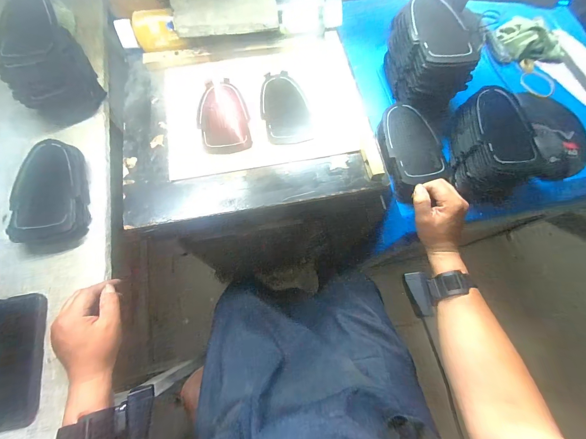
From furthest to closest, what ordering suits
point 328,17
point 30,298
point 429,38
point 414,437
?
point 328,17 → point 429,38 → point 30,298 → point 414,437

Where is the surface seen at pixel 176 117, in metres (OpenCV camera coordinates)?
(-0.216, -0.190, 0.510)

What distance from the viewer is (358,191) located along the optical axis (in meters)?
0.471

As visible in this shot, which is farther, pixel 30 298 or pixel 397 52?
pixel 397 52

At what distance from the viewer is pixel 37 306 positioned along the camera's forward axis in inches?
16.25

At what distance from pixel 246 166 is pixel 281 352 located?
1.201ft

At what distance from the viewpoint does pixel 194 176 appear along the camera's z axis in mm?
469

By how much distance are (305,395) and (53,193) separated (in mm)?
524

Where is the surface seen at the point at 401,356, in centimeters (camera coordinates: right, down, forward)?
(20.6, 26.0, 52.0)

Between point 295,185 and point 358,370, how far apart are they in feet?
1.131

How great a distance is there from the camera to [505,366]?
0.353 m

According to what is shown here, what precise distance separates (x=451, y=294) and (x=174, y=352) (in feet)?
3.358

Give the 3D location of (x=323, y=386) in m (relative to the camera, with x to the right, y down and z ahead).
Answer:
(0.051, 0.281, 0.463)

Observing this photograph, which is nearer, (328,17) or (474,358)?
(474,358)

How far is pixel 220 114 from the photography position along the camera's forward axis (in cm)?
51.3

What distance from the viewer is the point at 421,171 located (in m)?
0.470

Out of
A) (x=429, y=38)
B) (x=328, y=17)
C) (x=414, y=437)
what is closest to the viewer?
(x=414, y=437)

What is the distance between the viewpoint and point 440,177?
0.467 meters

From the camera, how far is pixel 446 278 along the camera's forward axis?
42.0 centimetres

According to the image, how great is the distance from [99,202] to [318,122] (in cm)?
41.6

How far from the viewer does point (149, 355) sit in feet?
3.318

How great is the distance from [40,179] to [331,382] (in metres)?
0.582
